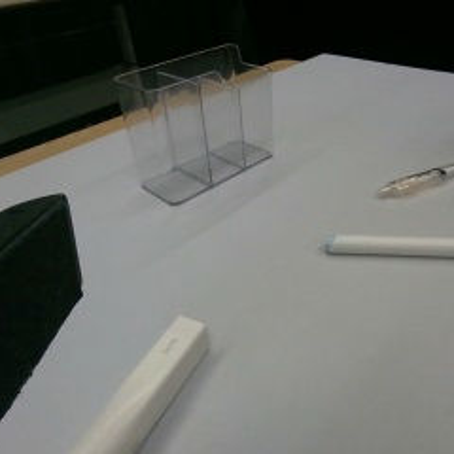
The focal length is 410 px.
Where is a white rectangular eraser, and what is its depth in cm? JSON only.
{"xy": [142, 392], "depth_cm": 18.9}
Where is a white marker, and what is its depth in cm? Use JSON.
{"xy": [405, 246], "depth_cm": 27.8}
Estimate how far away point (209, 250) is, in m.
0.305
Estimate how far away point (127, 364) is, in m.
0.228
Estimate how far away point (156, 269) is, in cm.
29.2
